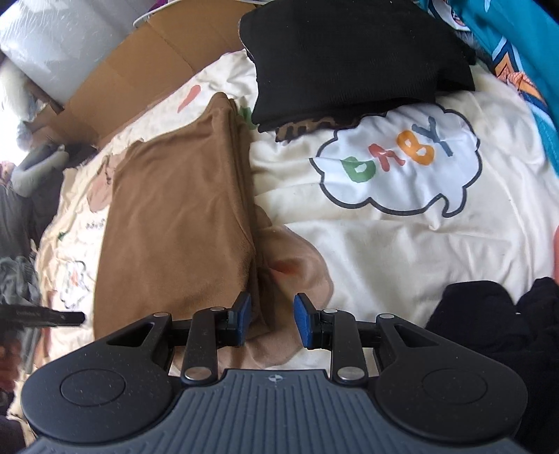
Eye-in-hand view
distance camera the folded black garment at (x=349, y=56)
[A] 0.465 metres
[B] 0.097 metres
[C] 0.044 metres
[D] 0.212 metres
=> D
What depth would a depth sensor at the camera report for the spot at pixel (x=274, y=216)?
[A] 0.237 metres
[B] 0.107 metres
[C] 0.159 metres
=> A
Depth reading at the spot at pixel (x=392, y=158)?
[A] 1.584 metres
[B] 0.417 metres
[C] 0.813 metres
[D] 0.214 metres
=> D
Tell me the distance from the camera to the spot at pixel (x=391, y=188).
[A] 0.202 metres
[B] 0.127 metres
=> A
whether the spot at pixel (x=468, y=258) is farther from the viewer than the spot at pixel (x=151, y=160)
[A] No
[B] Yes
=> A
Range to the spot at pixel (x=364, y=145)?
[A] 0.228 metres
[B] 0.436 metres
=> A
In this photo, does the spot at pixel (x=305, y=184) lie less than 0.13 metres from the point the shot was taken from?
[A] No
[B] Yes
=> A
